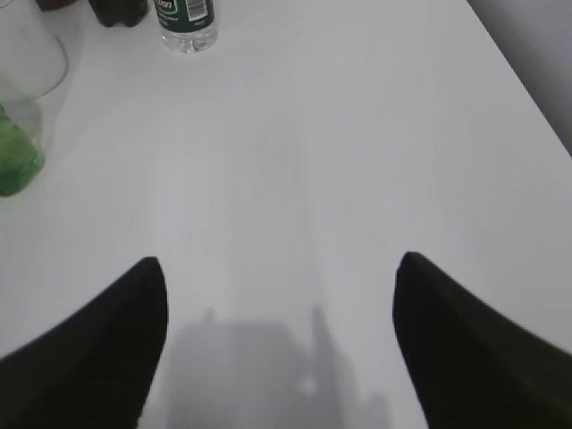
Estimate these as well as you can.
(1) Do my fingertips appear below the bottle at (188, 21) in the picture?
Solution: yes
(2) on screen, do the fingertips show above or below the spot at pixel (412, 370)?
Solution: above
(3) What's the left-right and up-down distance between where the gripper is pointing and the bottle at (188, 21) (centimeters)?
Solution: left 7.9, up 5.4
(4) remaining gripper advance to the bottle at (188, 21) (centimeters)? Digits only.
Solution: 32.8
